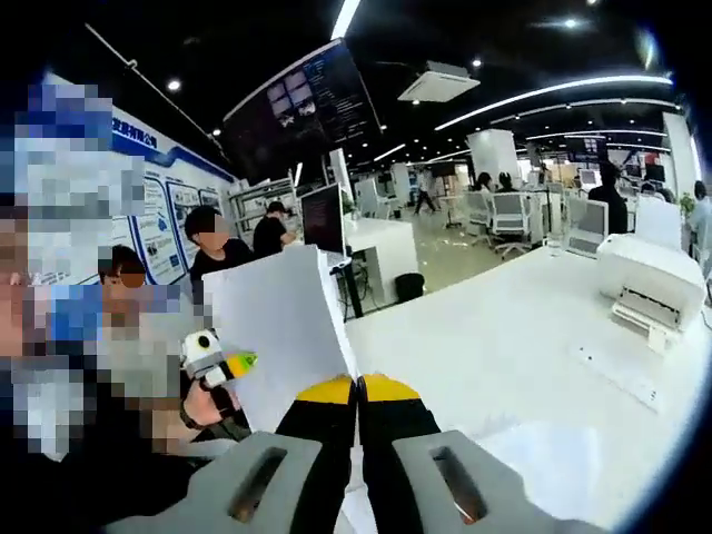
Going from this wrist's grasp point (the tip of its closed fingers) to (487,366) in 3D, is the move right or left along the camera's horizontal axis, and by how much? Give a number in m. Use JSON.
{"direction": "right", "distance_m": 0.235}

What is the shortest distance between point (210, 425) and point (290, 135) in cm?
82.9

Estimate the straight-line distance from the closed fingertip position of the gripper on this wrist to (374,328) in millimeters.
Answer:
476

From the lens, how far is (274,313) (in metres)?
0.245

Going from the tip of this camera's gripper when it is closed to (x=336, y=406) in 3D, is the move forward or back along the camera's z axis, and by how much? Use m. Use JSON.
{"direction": "back", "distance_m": 0.047}

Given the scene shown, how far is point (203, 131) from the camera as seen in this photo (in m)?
2.604

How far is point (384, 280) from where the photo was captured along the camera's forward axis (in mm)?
2137

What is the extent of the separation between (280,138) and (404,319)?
2.356ft

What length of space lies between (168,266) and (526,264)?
101.47 inches

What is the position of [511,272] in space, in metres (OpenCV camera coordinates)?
(0.546, 0.005, 0.696)

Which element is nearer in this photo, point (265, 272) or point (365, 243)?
point (265, 272)

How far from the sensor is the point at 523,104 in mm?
2972

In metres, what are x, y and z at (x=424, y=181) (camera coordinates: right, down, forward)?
(1.656, -2.157, 5.241)

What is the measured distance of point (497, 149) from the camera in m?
4.858

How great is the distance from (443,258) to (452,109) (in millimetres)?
3133

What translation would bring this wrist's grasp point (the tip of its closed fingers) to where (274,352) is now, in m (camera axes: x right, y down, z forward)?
(-0.107, 0.040, 0.122)

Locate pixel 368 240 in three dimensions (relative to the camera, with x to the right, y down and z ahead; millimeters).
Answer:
(108, -256, 2006)

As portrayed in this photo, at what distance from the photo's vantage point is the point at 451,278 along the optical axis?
2733 mm

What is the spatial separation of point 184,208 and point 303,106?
8.152ft

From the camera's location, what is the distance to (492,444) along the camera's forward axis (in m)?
0.214

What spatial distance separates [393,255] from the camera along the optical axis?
2.086m

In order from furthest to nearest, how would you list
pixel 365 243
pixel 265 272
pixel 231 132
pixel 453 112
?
1. pixel 453 112
2. pixel 365 243
3. pixel 231 132
4. pixel 265 272

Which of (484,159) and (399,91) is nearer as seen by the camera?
(399,91)

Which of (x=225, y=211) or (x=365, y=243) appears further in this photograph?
(x=225, y=211)

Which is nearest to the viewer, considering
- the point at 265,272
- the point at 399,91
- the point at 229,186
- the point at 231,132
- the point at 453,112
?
the point at 265,272

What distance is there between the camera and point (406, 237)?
2072 mm

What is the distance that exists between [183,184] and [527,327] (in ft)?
11.012
